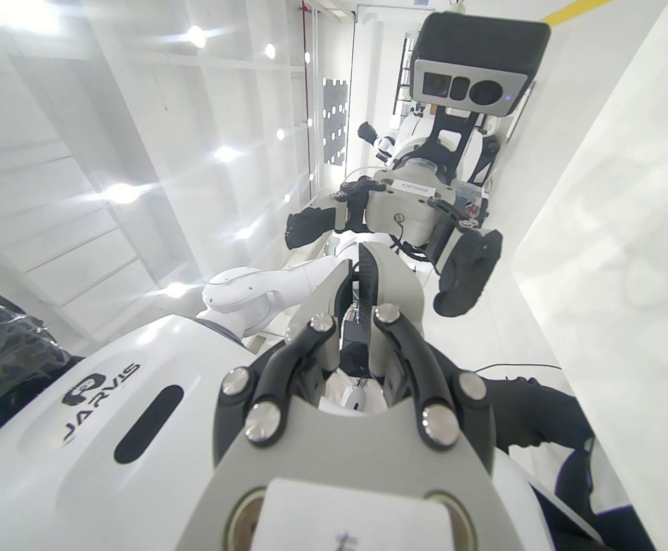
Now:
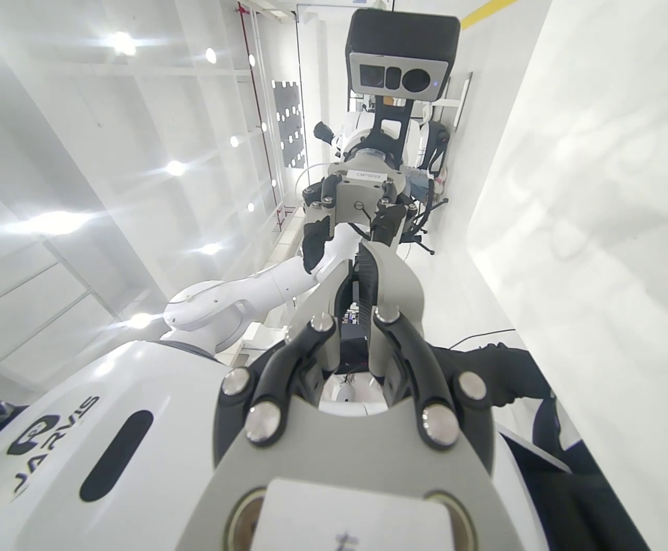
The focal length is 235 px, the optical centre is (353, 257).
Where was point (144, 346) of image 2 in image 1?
[182, 321]
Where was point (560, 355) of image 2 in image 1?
[616, 413]
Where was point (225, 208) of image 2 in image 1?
[263, 196]
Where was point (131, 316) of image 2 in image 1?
[169, 284]
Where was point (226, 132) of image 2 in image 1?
[274, 125]
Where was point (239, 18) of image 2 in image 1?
[301, 16]
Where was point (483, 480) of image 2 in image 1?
on the gripper
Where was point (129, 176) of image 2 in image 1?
[185, 158]
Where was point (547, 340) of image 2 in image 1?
[602, 394]
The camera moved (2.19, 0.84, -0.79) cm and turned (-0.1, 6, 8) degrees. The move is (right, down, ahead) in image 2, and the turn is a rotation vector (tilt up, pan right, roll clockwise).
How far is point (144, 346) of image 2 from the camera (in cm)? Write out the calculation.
In image 1: (182, 321)
Lens distortion: small
Without the rotation = (182, 321) rotated by (0.1, -6, -8) degrees = (153, 353)
Disparity in x = 153 − 144 = 9 px, too small to triangulate
Depth ≈ 34.2 cm
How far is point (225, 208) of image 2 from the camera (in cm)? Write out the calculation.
In image 1: (263, 196)
Lens distortion: small
Without the rotation = (263, 196) rotated by (0.1, -6, -8) degrees = (225, 208)
Disparity in x = 225 − 225 = 0 px, too small to triangulate
Depth ≈ 461.2 cm
